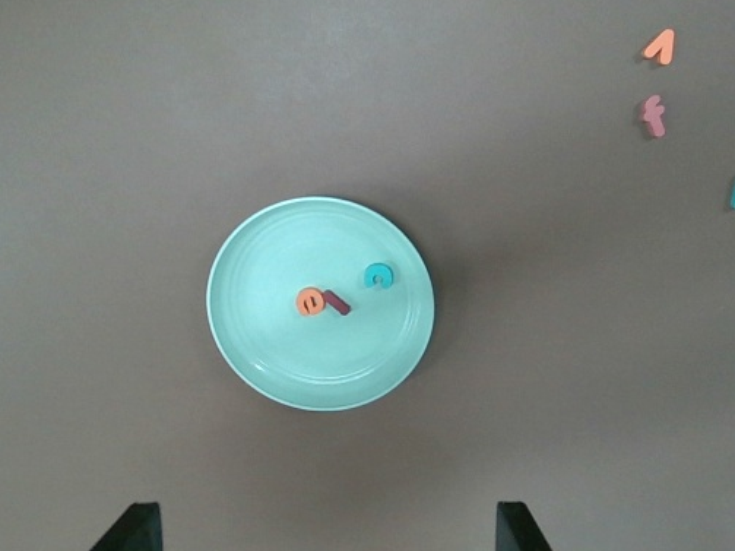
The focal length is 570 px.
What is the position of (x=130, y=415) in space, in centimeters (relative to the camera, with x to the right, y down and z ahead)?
(-23.3, 13.8, 54.9)

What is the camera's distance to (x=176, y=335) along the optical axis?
52.5 centimetres

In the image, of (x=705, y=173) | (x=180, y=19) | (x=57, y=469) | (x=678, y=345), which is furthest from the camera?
(x=57, y=469)

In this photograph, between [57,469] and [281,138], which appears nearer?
[281,138]

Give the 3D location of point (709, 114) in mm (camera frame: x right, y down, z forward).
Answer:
(281, -132, 468)

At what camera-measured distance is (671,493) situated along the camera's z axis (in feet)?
1.86

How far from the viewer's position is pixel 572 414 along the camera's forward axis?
0.55 metres

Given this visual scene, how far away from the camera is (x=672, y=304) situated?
513 millimetres

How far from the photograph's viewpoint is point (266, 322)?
20.23 inches

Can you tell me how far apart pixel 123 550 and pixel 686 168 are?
50.5 centimetres

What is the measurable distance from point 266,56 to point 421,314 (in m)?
0.25

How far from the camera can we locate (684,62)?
0.46 metres

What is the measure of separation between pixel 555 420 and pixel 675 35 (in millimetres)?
349

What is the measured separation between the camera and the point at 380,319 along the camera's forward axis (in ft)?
1.68

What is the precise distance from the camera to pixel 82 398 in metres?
0.54

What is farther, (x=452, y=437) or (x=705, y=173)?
(x=452, y=437)

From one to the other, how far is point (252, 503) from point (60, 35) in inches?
18.15

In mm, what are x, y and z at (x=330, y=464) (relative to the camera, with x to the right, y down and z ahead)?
(-37, 190, 562)

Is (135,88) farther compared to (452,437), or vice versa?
(452,437)

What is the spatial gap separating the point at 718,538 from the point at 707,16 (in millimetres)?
511

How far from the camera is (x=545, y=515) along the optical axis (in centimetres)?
57.7

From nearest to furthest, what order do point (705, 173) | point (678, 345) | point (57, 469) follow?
point (705, 173), point (678, 345), point (57, 469)

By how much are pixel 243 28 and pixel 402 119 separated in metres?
0.14
